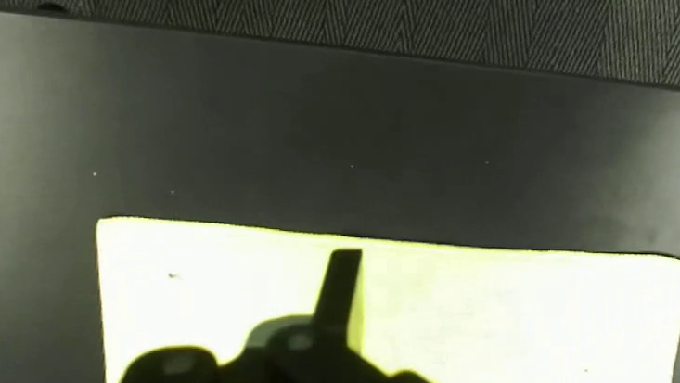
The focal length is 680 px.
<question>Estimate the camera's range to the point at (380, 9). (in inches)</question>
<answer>around 40.9 inches</answer>
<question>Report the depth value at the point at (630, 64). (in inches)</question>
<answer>around 40.2 inches</answer>
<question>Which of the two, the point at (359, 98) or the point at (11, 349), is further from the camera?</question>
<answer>the point at (11, 349)</answer>
